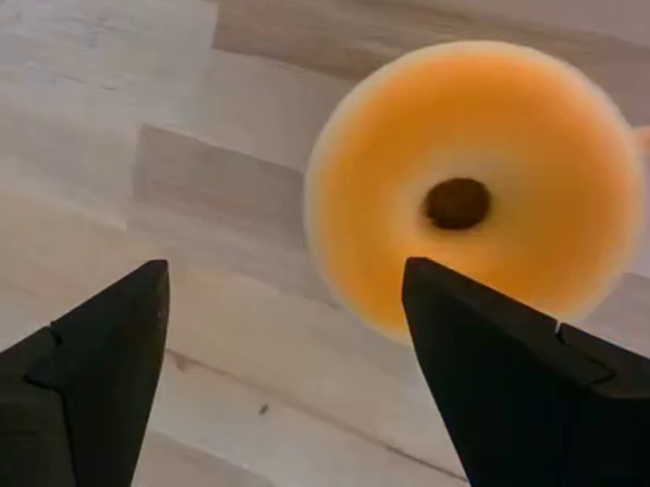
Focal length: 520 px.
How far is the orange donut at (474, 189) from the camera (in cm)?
12.7
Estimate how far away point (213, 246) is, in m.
0.189
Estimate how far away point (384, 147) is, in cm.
13.2
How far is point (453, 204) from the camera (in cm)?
13.6
